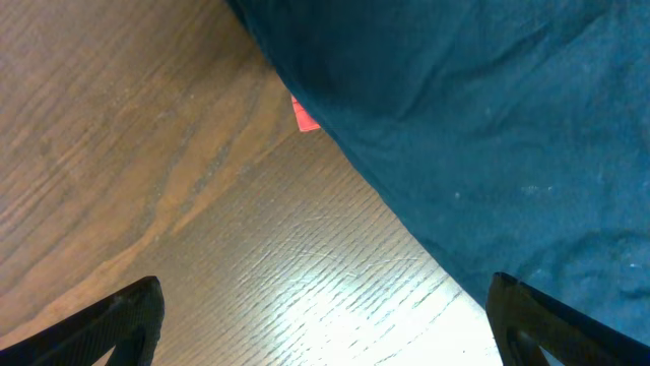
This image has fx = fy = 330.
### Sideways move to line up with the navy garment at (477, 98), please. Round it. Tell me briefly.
10 cm to the right, roughly.

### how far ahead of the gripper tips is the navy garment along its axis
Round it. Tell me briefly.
Roughly 13 cm ahead of the tips.

